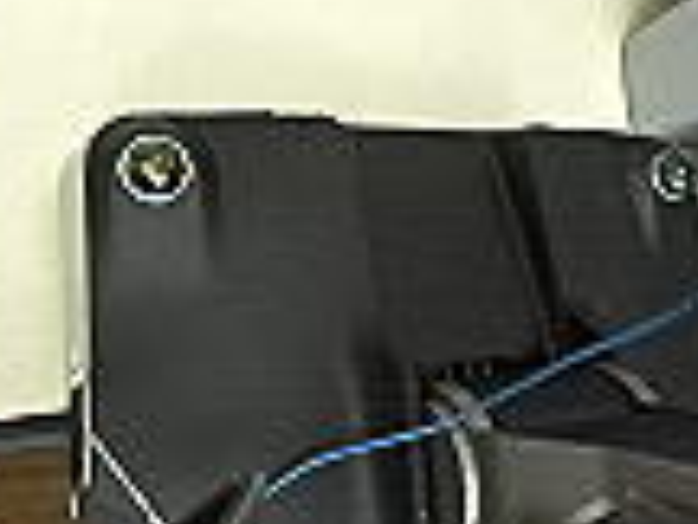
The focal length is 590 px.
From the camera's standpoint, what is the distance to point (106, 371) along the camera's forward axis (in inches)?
16.31

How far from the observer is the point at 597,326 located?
564 mm

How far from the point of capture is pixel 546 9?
39.55 inches

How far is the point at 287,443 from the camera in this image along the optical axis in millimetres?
432

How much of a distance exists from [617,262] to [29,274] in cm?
64.0

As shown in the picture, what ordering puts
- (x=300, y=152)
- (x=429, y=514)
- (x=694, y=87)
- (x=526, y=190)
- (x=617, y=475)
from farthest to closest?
(x=694, y=87)
(x=526, y=190)
(x=300, y=152)
(x=429, y=514)
(x=617, y=475)

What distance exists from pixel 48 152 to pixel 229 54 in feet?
0.86

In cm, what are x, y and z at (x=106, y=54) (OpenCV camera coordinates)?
(-30.2, -25.8, 72.3)

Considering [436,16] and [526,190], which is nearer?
[526,190]

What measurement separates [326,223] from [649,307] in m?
0.35

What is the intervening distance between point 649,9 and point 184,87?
34.58 inches

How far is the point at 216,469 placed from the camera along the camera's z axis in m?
0.42

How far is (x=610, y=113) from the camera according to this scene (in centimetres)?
103.4

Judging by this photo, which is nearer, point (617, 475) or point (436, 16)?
point (617, 475)

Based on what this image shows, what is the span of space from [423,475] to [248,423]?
130 mm

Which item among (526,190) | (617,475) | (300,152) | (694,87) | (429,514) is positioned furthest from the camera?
(694,87)

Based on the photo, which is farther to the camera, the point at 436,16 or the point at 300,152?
the point at 436,16

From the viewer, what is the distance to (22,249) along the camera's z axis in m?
0.67

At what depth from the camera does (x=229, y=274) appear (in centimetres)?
45.5

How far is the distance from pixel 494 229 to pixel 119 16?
53.8cm

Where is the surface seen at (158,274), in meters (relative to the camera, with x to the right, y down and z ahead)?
(-0.143, 0.010, 0.439)

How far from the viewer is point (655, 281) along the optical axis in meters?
0.61

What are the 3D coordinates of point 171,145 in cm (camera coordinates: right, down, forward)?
(-13.7, -9.0, 44.8)
